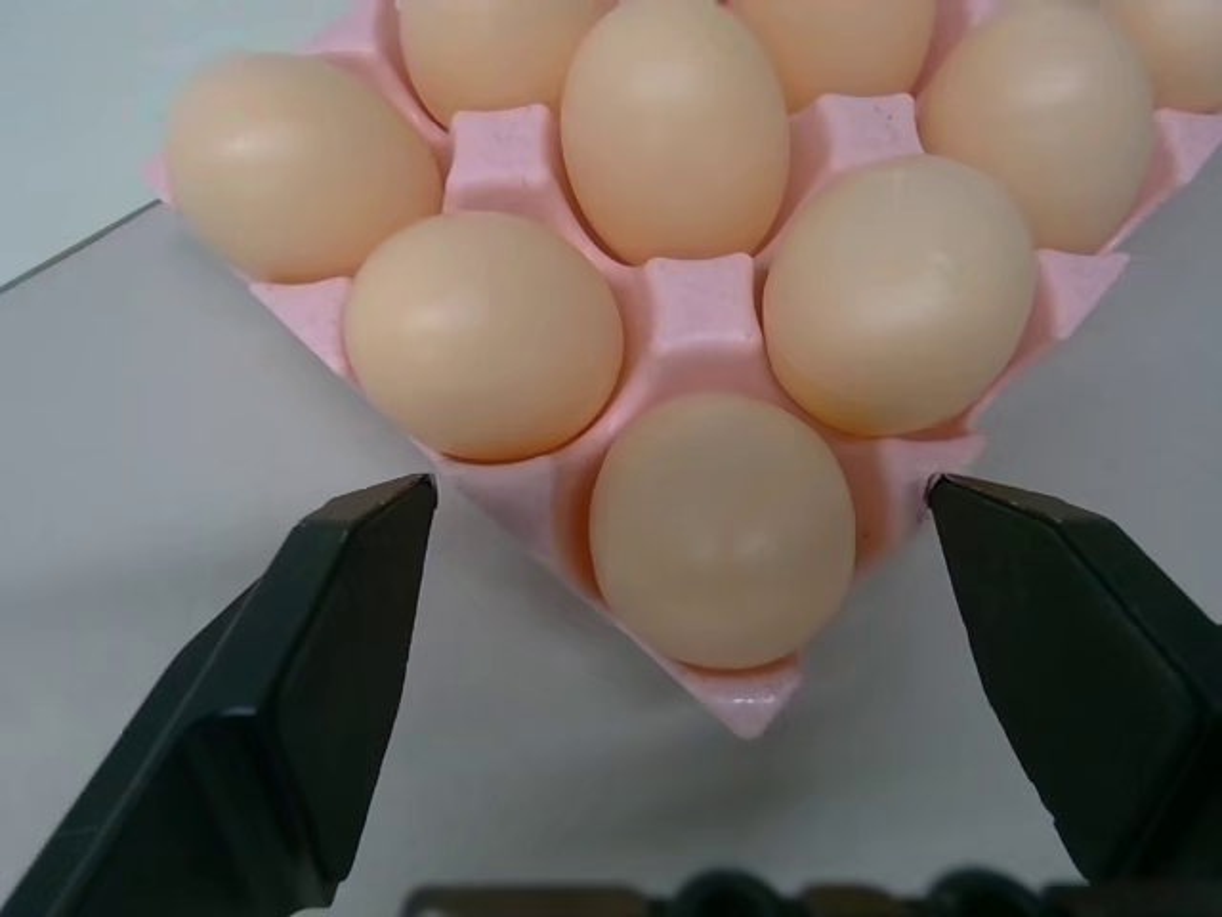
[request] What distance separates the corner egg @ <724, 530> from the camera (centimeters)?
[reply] Around 9.1 cm.
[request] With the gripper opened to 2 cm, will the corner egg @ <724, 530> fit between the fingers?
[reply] No.
